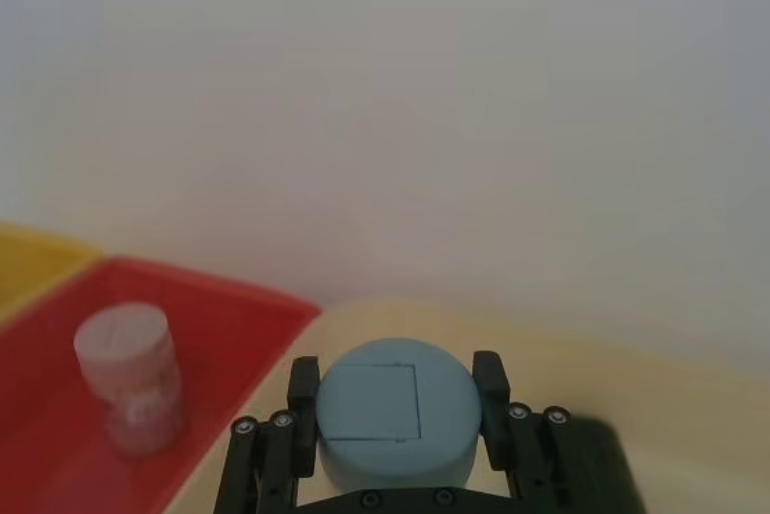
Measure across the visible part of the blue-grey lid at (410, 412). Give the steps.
Real span: about 4.4 cm
Opposite edges: (317, 416), (479, 410)
Apparent span = sqrt((479 - 317)^2 + (416 - 410)^2) = 162 px
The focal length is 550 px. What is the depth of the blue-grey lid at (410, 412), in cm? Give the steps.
Depth = focal length * real span / apparent span = 550 * 4.4 / 162 = 14.9 cm
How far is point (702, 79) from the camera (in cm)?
29.1
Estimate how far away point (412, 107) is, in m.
0.352
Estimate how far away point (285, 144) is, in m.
0.397
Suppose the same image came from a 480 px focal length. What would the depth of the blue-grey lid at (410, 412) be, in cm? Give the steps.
Depth = focal length * real span / apparent span = 480 * 4.4 / 162 = 13.0 cm
